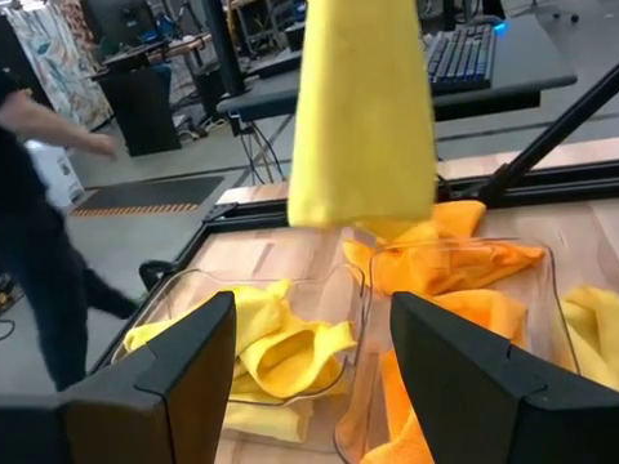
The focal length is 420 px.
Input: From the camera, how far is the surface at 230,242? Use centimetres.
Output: 76.9 cm.
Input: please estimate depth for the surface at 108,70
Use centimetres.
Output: Estimated at 424.2 cm.
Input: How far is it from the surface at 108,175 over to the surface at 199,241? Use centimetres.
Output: It comes to 404.0 cm.
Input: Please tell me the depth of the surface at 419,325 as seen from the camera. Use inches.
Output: 3.5 in, roughly.
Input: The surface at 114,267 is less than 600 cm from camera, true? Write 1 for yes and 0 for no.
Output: 1
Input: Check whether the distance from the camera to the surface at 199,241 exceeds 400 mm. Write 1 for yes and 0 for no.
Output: 1
